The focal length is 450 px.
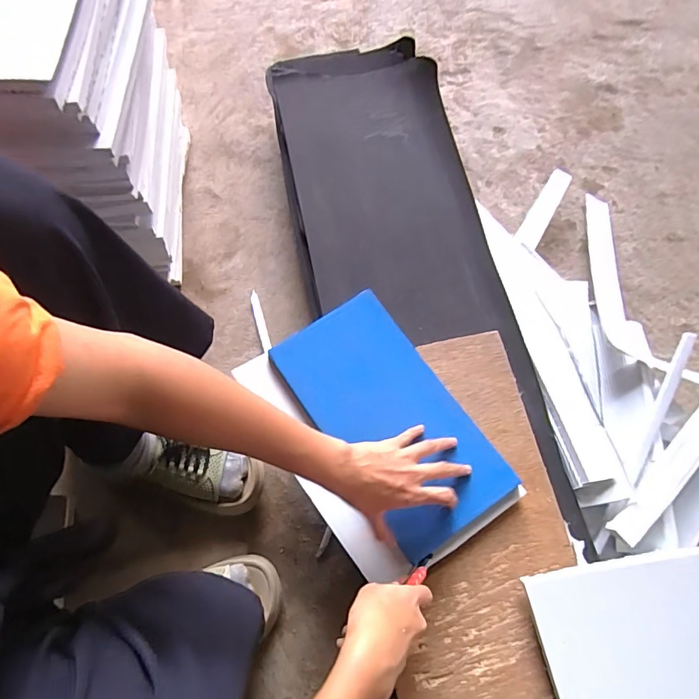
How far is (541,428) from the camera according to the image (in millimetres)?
574

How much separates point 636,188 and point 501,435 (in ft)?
1.666

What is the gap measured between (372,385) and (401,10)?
2.569 ft

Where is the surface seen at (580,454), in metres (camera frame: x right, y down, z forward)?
(0.268, 0.126, 0.551)

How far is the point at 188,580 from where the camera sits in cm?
47.1

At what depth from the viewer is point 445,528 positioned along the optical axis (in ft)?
1.577

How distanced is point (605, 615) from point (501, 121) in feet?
2.419

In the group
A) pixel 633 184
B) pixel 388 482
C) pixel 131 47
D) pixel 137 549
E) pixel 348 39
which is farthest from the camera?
pixel 348 39

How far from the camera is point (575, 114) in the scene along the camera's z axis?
0.826 metres

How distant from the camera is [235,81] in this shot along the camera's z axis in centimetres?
83.7

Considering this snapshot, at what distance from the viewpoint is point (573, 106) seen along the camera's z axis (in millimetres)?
829

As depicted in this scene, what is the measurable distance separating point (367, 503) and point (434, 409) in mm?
153

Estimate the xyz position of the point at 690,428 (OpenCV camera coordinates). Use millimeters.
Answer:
(404, 98, 576)

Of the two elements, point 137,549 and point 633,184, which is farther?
point 633,184

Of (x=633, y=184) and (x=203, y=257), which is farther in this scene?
(x=633, y=184)

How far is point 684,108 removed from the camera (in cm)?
84.8

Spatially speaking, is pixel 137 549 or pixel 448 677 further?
pixel 137 549

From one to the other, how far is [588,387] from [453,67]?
62.1 centimetres

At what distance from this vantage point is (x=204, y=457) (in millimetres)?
533

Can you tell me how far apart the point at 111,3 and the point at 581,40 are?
803 millimetres

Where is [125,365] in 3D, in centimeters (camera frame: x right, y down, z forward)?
(-14.1, 1.1, 27.2)

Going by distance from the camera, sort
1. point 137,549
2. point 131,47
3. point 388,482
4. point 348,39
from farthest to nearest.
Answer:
point 348,39 → point 137,549 → point 131,47 → point 388,482

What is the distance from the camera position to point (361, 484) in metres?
0.414
